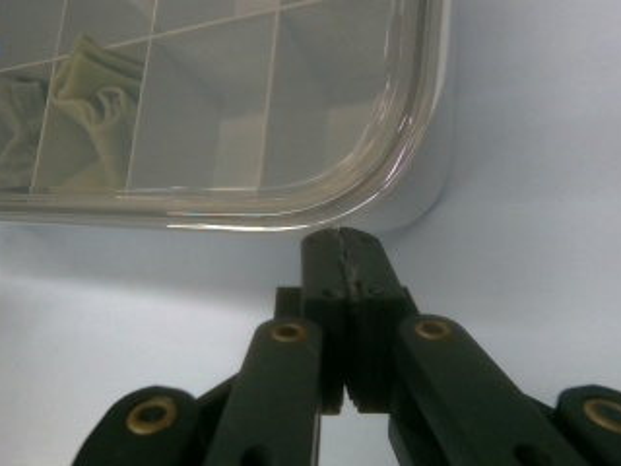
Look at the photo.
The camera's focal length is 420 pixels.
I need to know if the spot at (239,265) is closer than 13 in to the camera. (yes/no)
Yes

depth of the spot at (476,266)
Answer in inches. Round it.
7 in

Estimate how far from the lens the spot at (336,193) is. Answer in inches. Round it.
4 in

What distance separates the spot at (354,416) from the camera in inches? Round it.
7 in

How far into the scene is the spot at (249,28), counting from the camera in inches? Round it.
6 in

